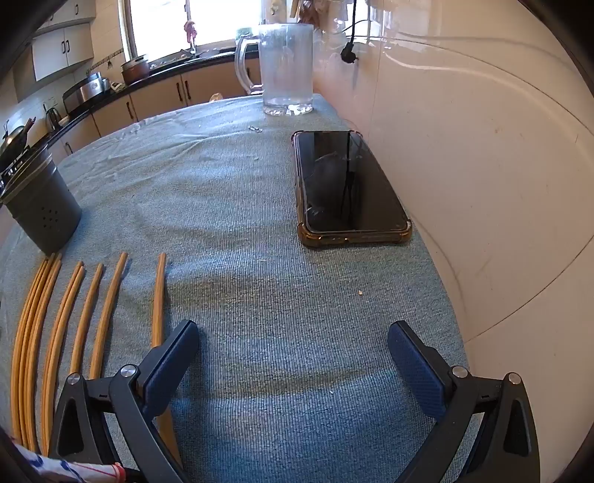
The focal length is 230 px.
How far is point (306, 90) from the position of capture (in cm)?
30.9

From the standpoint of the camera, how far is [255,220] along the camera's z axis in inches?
6.81

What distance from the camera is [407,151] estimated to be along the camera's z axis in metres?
0.293

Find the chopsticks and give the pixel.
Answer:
(85, 315)

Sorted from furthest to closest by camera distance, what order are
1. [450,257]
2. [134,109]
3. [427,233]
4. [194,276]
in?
[134,109]
[427,233]
[450,257]
[194,276]

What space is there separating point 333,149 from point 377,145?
231 mm

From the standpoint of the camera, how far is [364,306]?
0.426ft

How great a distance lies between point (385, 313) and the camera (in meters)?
0.126

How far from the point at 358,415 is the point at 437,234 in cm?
26.0

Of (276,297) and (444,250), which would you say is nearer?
(276,297)

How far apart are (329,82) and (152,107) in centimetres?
117.6

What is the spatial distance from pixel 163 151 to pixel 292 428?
0.340 metres

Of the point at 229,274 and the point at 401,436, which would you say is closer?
the point at 401,436

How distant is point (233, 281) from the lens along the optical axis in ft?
0.464

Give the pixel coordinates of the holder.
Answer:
(41, 208)

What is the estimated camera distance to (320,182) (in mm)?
185

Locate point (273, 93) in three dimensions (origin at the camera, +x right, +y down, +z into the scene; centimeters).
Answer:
(-3.1, -25.8, 29.1)

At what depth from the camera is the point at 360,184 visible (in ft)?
0.607

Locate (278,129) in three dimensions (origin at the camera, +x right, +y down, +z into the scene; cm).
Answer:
(-1.9, -17.1, 27.4)
